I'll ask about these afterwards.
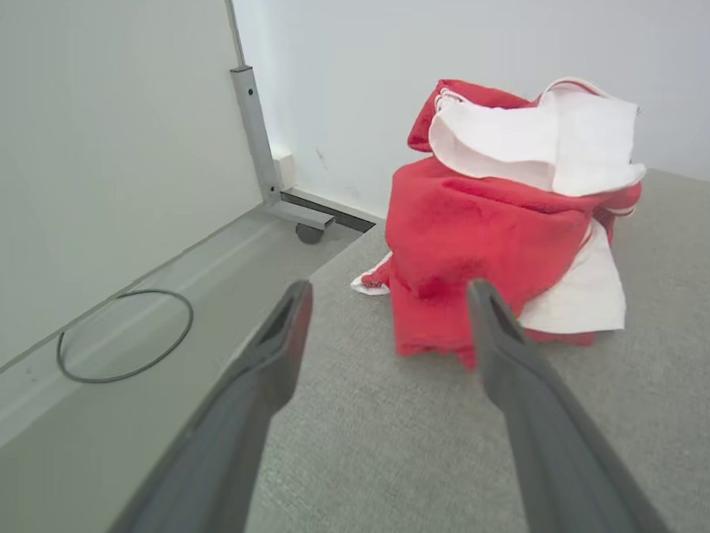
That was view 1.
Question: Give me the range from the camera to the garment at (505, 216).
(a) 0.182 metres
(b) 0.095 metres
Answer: a

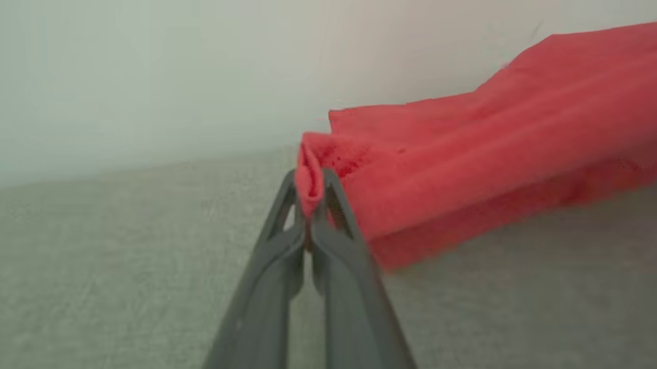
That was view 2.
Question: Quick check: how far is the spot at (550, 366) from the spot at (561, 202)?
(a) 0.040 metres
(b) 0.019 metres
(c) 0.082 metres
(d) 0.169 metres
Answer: c

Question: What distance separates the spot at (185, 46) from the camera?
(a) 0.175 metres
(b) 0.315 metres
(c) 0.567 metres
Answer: b

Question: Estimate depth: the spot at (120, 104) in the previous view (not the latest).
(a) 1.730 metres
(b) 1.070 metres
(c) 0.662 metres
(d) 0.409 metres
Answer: c

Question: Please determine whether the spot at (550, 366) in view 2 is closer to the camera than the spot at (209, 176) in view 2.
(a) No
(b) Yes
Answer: b

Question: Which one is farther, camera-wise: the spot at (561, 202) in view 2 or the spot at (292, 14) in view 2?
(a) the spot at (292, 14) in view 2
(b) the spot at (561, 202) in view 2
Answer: a

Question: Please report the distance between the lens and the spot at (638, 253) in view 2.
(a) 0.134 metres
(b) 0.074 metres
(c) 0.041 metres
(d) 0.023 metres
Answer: a

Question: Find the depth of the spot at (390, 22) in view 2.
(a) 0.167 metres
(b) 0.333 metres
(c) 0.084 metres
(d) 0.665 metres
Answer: b

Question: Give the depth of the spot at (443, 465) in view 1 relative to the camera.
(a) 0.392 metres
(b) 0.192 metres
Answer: b

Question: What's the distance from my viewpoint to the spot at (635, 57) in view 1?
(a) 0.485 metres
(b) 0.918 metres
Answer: a

